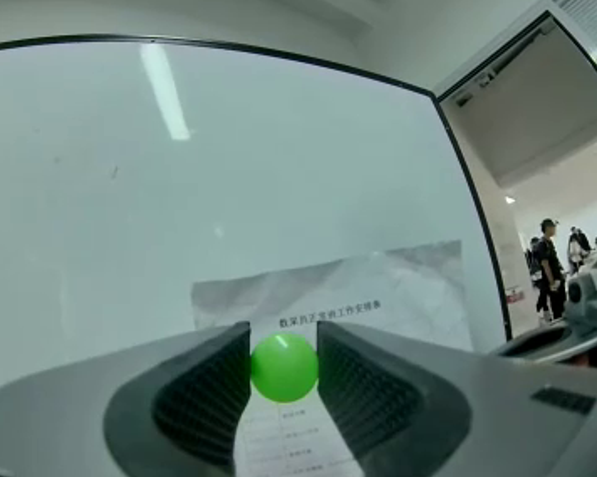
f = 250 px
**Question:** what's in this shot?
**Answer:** A gripper's two dark, textured fingers are around a green ball in front of a whiteboard with a printed paper on it, with people in the background at the right.

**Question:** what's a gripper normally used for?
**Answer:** It's used to grasp, hold and move objects.

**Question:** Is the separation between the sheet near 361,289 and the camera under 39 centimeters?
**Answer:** yep

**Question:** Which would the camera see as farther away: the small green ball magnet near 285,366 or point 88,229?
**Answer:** point 88,229

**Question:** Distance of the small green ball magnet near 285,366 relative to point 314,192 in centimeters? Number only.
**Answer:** 21.4

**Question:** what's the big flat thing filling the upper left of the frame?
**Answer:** a whiteboard with a black frame

